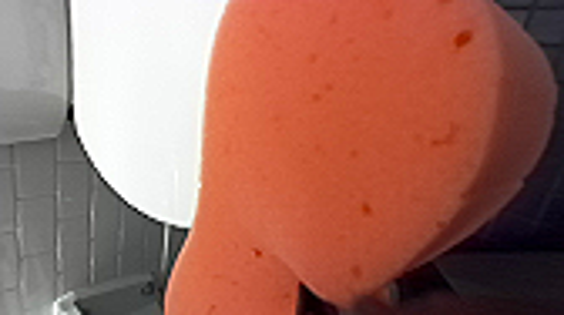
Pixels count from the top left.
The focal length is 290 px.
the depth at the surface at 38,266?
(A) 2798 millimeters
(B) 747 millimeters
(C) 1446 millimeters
B
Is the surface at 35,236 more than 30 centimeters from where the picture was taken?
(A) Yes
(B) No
A
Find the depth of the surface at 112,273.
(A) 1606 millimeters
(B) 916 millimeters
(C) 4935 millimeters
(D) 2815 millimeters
B
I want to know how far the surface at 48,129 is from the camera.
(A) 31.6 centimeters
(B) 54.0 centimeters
B
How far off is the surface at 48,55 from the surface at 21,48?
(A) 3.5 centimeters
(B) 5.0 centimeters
A
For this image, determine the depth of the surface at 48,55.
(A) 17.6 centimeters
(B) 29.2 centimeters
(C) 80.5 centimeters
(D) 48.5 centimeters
D
